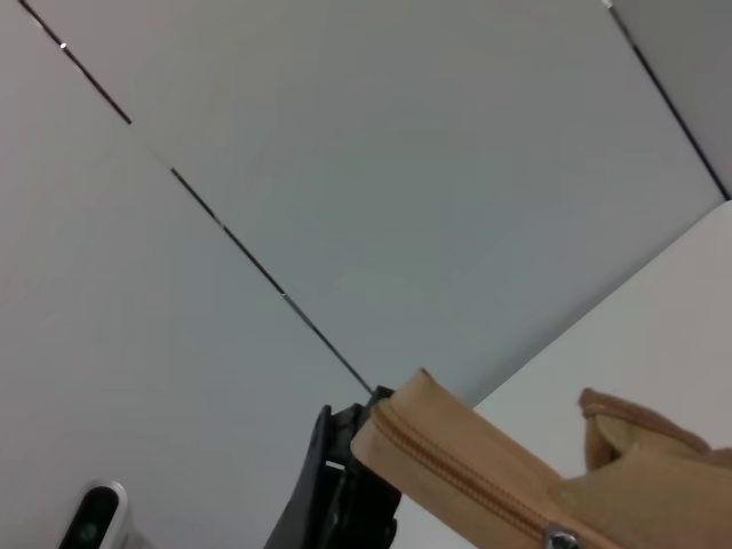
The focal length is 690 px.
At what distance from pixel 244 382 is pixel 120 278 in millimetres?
150

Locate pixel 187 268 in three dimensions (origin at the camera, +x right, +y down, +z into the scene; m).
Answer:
(-0.168, -0.008, 0.626)

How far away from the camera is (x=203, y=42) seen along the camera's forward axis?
0.573m

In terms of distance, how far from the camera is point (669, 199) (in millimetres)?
681

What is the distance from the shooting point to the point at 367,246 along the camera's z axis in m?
0.649

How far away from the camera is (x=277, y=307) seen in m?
0.650

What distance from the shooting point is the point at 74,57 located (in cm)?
56.0

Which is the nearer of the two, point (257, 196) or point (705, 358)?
point (705, 358)

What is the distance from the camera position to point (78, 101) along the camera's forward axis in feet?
1.873

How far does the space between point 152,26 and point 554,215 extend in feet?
1.291

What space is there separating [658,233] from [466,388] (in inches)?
9.61

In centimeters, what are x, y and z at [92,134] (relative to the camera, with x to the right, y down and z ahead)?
(-23.4, -11.8, 58.0)

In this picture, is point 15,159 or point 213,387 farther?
point 213,387

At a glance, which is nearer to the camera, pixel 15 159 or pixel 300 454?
pixel 15 159

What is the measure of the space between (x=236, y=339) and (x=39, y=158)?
22.7 centimetres

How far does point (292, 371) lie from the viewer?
2.203ft

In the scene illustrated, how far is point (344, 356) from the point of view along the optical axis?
2.225 feet
